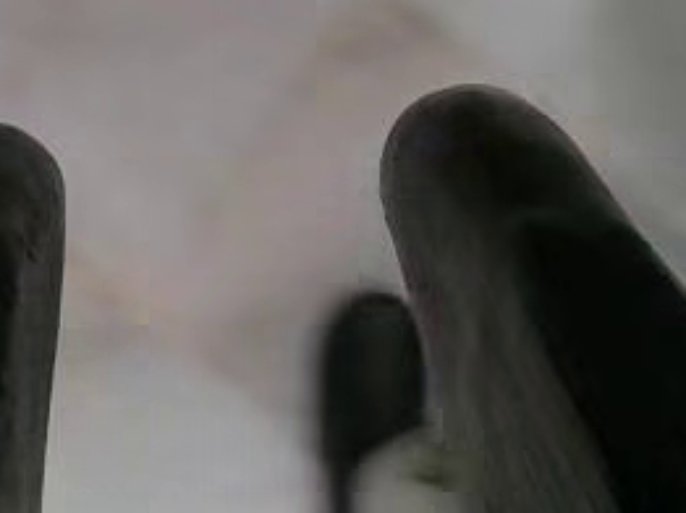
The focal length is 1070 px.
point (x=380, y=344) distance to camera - 0.635 meters
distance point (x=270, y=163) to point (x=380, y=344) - 0.128 meters
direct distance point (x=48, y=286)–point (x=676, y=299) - 0.050 meters
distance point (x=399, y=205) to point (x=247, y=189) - 0.561 meters
